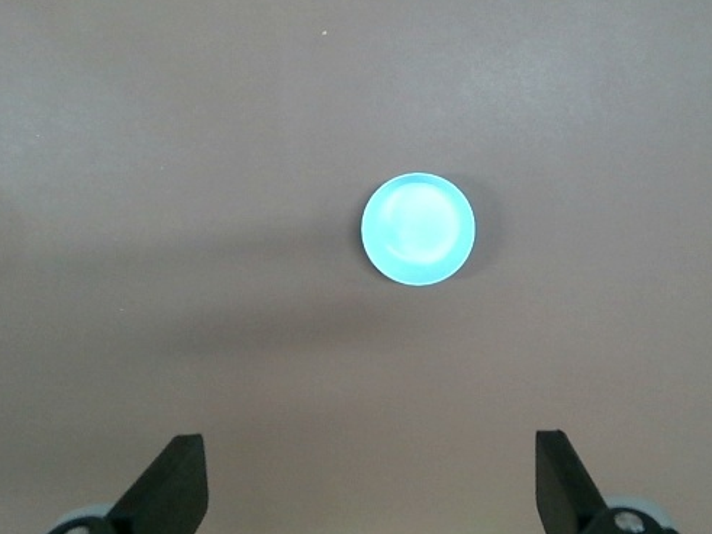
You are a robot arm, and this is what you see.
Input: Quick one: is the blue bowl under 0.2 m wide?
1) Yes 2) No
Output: 1) Yes
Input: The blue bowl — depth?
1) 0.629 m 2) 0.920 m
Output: 1) 0.629 m
